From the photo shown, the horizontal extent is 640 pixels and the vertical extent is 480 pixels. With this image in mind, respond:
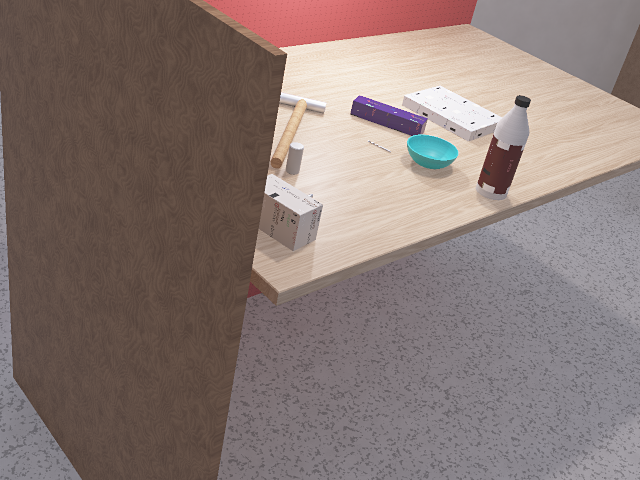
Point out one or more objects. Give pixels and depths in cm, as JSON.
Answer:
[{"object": "box", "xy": [452, 112], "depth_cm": 196.0}]

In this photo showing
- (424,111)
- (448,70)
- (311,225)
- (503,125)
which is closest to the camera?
(311,225)

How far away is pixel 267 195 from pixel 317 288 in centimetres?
18.4

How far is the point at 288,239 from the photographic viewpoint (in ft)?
4.56

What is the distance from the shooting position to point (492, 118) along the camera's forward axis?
77.72 inches

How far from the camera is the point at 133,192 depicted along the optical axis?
138.2 cm

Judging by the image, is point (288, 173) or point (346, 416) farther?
point (346, 416)

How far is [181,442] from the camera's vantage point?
1.49 metres

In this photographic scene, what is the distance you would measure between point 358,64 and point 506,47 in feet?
2.04

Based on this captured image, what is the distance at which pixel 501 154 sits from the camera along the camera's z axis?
1.63 m

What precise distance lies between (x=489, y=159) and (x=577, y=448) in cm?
116.4

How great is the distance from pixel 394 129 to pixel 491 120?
26.2 centimetres

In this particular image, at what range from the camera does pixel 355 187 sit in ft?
5.31

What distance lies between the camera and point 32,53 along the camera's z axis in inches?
61.51

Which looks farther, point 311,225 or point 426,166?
point 426,166

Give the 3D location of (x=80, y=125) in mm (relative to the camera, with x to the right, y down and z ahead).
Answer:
(-444, -212, 1478)

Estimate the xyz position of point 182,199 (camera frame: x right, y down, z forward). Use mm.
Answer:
(-217, -64, 1259)

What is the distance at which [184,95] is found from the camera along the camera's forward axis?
117.8cm
